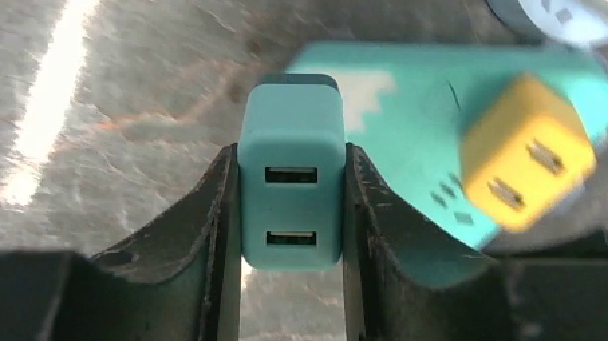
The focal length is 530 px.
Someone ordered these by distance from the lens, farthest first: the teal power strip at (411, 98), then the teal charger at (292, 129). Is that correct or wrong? correct
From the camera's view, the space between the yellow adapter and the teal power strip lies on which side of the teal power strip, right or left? right
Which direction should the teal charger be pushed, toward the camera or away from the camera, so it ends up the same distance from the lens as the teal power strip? away from the camera
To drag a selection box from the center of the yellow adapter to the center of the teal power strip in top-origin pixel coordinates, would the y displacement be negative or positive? negative
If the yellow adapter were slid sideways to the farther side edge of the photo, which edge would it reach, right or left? left
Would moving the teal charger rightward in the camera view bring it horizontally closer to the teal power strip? yes
